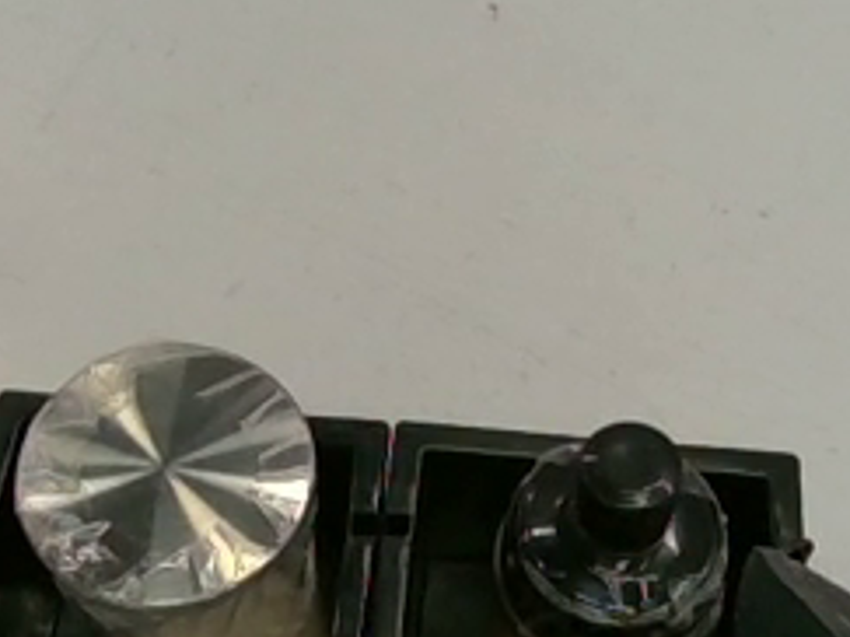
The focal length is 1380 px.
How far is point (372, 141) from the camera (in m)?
0.562
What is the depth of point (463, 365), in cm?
50.9
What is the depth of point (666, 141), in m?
0.560
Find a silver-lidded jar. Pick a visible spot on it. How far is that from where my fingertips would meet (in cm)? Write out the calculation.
Where the fingertips would meet: pixel (345, 590), depth ≈ 14.9 cm
Silver-lidded jar: pixel (166, 477), depth ≈ 31.4 cm
Forward = object depth − fingertip depth = 31.4 − 14.9 = 16.5 cm
Right of the fingertips ≈ -4.8 cm
Down from the fingertips ≈ -0.7 cm
Distance = √(forward² + right² + down²) = √(16.5² + (-4.8)² + (-0.7)²) = 17.2 cm
